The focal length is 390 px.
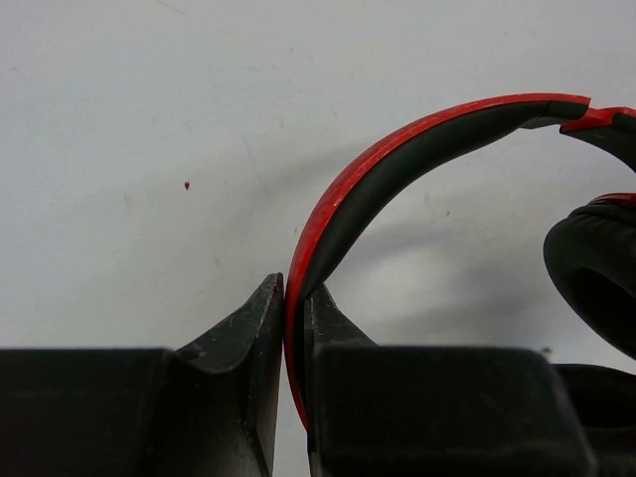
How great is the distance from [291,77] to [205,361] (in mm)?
291

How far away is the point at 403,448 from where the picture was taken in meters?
0.029

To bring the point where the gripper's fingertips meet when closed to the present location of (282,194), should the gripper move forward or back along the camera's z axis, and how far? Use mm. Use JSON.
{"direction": "forward", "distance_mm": 153}

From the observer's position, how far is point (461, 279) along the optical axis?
276 millimetres

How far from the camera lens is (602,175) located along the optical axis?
27.4 cm

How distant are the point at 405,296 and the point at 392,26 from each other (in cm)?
21.5

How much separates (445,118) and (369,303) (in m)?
0.183

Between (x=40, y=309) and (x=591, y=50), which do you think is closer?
(x=591, y=50)

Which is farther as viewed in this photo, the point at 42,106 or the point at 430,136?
the point at 42,106

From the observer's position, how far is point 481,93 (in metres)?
0.294

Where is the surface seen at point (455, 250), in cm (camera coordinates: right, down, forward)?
(10.4, 0.6, 28.0)

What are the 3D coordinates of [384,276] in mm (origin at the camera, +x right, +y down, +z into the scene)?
(53, 25, 284)

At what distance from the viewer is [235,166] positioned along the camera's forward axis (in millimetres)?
311

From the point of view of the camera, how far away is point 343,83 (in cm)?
31.0

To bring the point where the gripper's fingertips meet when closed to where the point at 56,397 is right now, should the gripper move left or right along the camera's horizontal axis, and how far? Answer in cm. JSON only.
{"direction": "left", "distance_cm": 1.6}

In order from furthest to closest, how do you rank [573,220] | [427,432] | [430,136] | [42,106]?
[42,106]
[573,220]
[430,136]
[427,432]

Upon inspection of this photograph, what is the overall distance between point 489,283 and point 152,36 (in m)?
0.344

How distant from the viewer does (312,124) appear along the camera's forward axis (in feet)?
1.011

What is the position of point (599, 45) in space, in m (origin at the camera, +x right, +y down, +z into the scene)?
(0.216, -0.147, 0.288)

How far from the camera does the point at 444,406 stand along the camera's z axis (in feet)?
0.103

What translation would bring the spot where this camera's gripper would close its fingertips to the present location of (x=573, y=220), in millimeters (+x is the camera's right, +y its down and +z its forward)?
(112, -26, 6)

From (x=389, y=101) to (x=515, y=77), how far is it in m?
0.096

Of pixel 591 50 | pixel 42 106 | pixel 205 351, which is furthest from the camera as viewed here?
pixel 42 106

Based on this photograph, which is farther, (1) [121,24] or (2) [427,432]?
(1) [121,24]

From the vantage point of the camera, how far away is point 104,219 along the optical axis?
0.319m

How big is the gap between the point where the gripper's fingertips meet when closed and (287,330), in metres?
0.029

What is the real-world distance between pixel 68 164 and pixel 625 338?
393 millimetres
